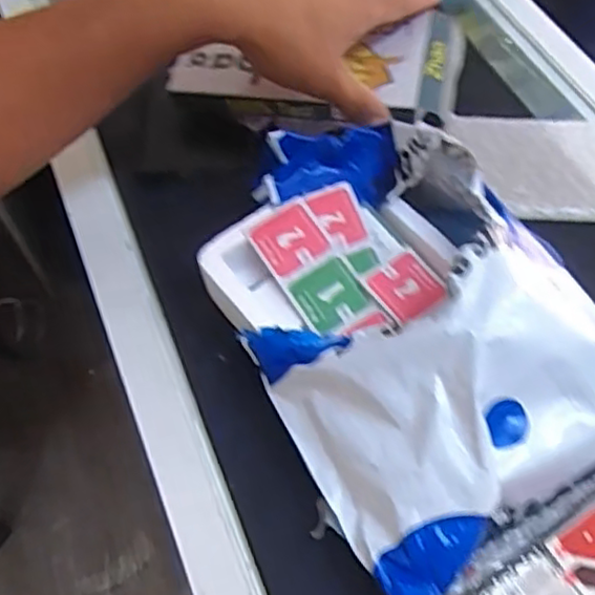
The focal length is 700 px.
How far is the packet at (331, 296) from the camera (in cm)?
38.3
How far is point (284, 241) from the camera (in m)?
0.389
